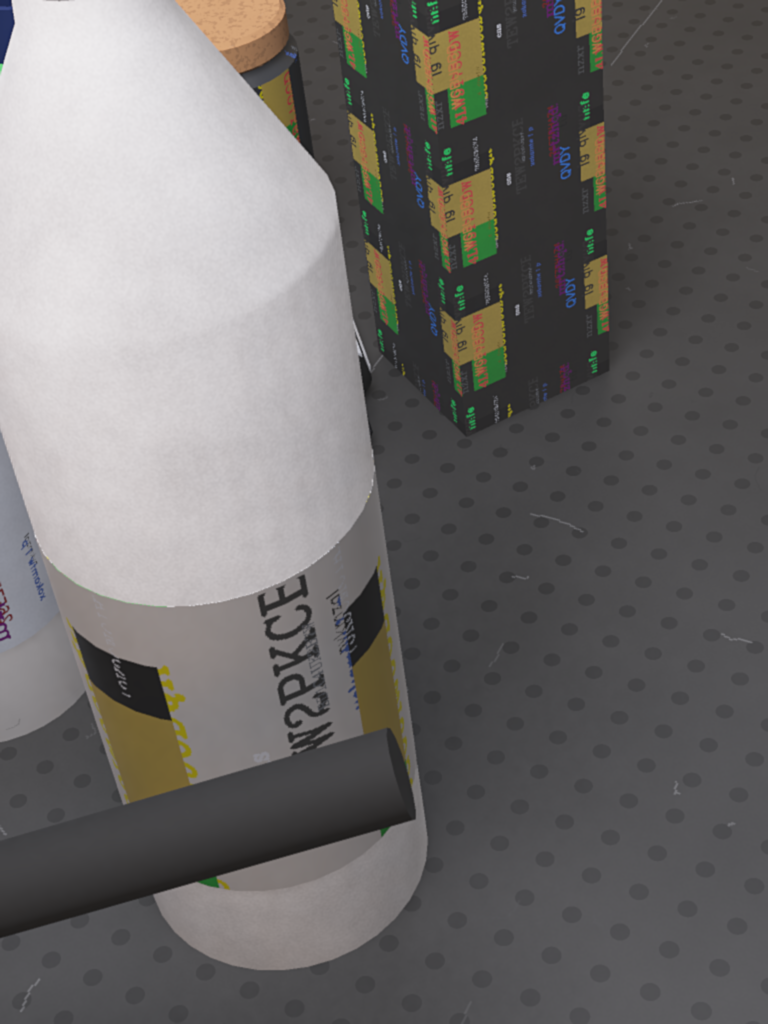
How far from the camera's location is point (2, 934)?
40.5 cm

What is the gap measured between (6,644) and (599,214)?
269 mm

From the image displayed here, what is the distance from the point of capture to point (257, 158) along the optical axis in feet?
1.224

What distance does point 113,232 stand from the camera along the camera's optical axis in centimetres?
36.0

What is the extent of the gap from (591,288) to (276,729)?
0.289 meters

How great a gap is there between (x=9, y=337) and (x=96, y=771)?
24.5 centimetres

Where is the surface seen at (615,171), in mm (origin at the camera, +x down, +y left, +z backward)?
(-158, -107, -820)

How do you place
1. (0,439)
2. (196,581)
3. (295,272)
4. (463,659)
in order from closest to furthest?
(295,272) → (196,581) → (0,439) → (463,659)

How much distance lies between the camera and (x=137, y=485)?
0.393 metres

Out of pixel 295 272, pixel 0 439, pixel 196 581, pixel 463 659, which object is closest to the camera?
pixel 295 272

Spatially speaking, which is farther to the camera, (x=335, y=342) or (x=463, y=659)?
(x=463, y=659)

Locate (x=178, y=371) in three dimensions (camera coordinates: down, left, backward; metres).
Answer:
(-0.030, 0.043, -0.373)

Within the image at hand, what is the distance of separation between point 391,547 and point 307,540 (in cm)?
23.3

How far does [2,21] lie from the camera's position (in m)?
0.793

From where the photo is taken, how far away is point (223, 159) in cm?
36.6

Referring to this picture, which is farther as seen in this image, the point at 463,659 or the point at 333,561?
the point at 463,659

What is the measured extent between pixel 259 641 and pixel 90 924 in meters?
0.158

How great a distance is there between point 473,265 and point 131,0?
0.304 meters

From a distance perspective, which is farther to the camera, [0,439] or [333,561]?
[0,439]

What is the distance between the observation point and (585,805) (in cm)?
55.6

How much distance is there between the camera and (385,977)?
0.518m

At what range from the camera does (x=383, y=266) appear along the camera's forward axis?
69.3 cm

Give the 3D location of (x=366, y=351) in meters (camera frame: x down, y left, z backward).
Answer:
(-0.067, 0.007, -0.739)
